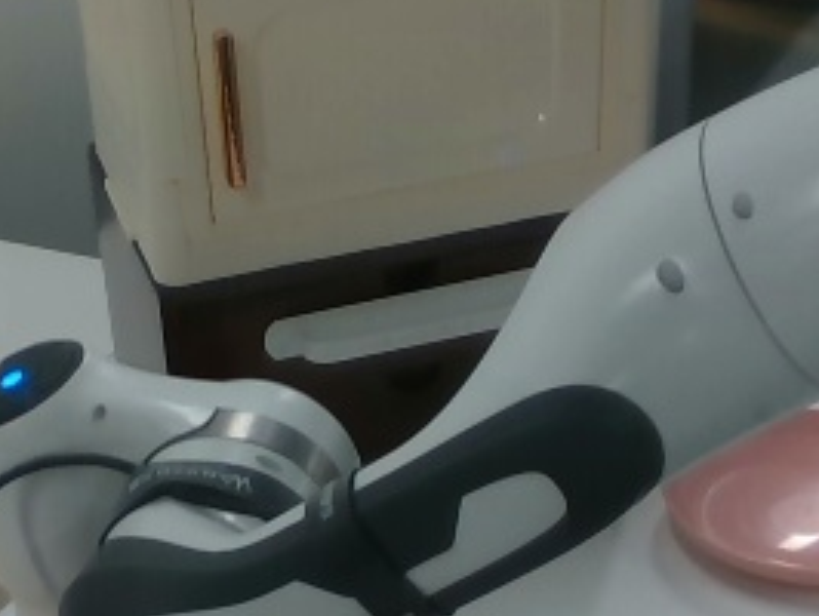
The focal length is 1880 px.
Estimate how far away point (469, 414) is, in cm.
66.8
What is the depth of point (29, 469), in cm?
79.8
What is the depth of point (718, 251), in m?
0.64
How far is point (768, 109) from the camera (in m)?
0.64
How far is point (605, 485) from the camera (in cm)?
65.6
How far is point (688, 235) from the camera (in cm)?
64.4
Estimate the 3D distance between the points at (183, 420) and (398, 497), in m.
0.15
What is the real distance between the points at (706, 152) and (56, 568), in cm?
33.4
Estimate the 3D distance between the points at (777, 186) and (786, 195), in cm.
0.5
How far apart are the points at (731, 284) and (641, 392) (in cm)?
4.8
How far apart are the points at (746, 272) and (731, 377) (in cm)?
3.9
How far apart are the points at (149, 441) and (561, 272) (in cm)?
20.8
